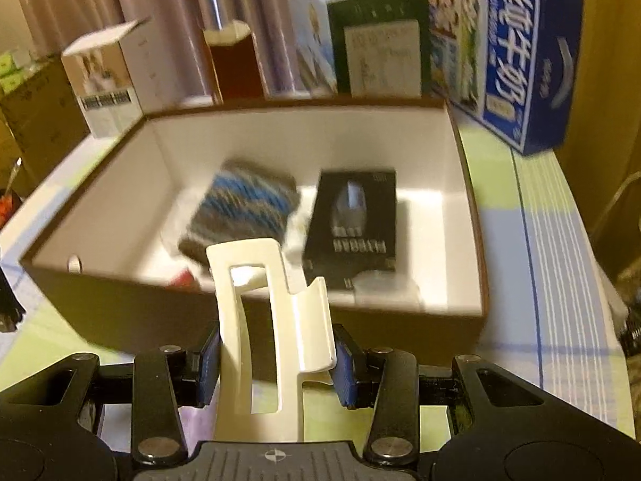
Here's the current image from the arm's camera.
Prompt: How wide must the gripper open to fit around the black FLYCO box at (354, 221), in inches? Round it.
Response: 3in wide.

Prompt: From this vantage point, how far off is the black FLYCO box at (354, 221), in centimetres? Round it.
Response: The camera is 34cm from the black FLYCO box at (354, 221).

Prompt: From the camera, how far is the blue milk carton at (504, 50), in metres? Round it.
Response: It's 0.39m away.

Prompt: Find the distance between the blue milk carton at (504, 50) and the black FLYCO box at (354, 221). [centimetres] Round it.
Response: I'd say 30cm.

